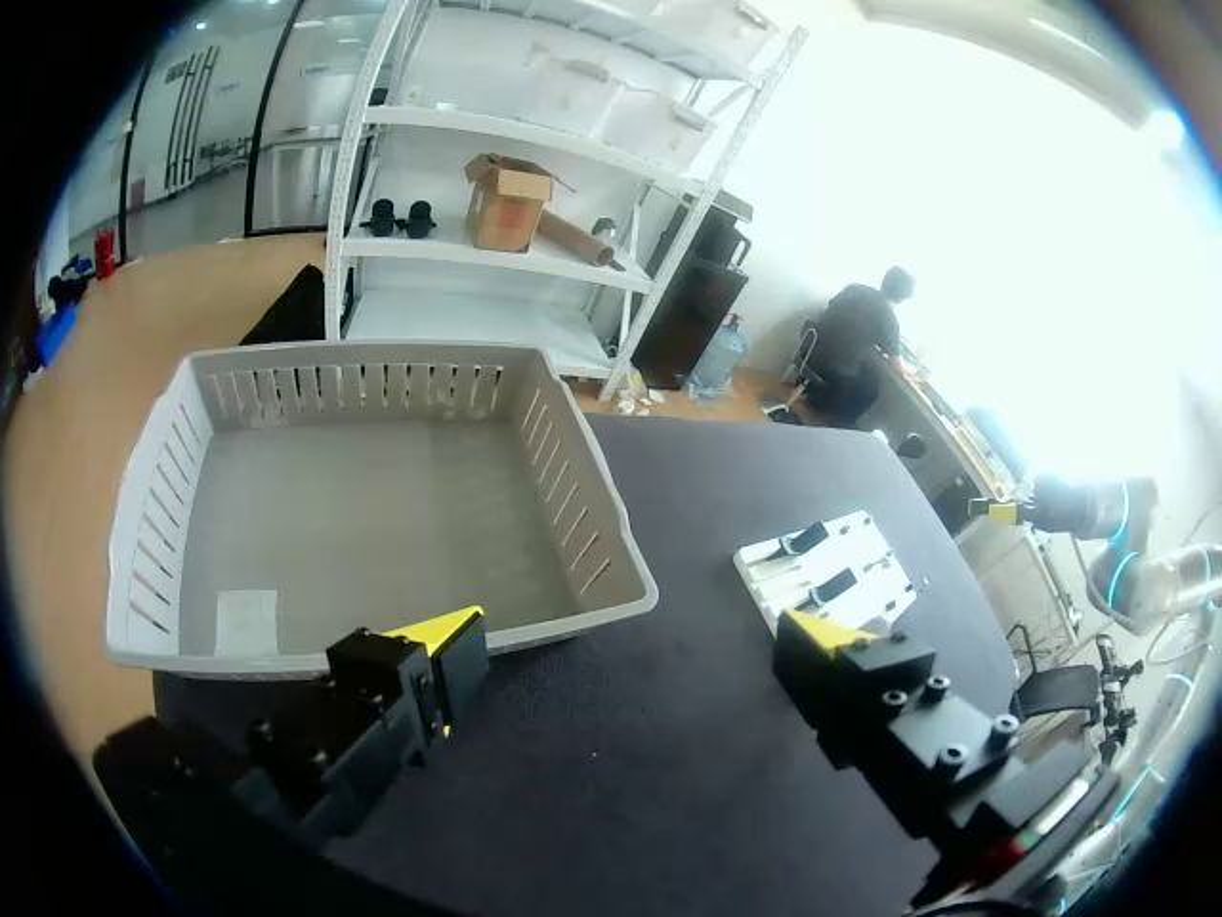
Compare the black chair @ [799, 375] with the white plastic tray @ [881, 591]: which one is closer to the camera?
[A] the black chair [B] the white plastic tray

B

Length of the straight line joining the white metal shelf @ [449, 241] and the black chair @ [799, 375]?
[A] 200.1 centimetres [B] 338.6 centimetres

A

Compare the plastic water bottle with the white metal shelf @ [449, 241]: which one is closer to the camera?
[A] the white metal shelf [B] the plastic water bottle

A

